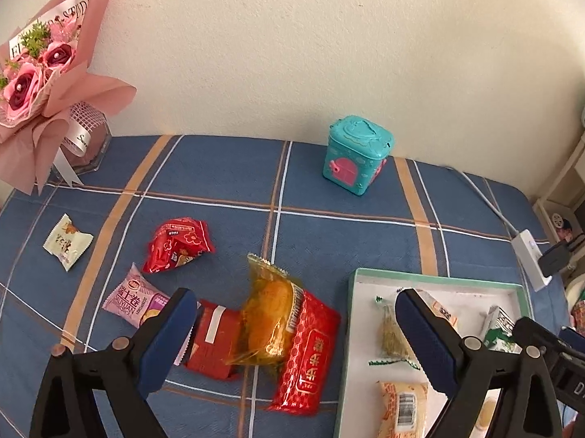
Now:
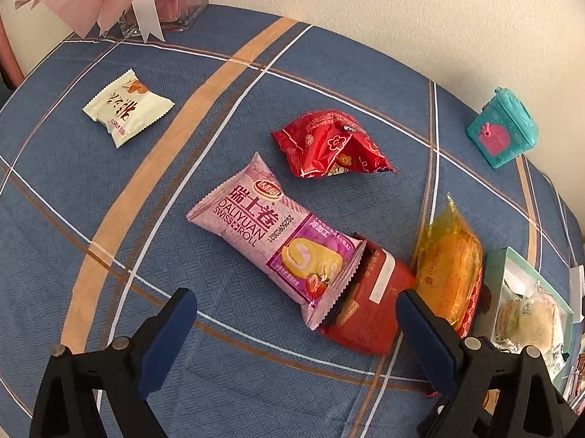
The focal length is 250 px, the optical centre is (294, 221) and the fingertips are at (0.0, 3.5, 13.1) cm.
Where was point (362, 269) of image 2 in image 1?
[198, 322]
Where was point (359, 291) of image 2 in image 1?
[197, 337]
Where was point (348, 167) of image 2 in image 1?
[189, 255]
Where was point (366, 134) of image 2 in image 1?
[193, 229]
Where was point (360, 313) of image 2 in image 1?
[200, 351]
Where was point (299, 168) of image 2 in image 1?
[149, 268]
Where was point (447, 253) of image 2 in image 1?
[254, 300]
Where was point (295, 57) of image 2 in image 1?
[164, 175]
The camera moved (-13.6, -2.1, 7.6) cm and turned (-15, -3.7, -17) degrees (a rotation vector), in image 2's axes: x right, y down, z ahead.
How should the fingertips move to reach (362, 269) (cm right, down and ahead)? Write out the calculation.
Match in image 1: (198, 322)
Lens distortion: too large to triangulate
Depth ≈ 15.5 cm
Right of the camera ≈ 4.4 cm
Down from the camera ≈ 3.1 cm
Offset = (right, down, depth) - fingertips = (4.4, 3.1, 15.5) - (0.0, 3.5, 13.1) = (4.4, -0.4, 2.4) cm
Would closing now pinch that exact spot? no
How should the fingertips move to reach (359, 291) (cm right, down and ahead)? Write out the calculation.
Match in image 1: (197, 337)
Lens distortion: too large to triangulate
Depth ≈ 14.9 cm
Right of the camera ≈ 4.1 cm
Down from the camera ≈ 4.4 cm
Offset = (right, down, depth) - fingertips = (4.1, 4.4, 14.9) - (0.0, 3.5, 13.1) = (4.1, 0.9, 1.8) cm
Would closing now pinch that exact spot? maybe
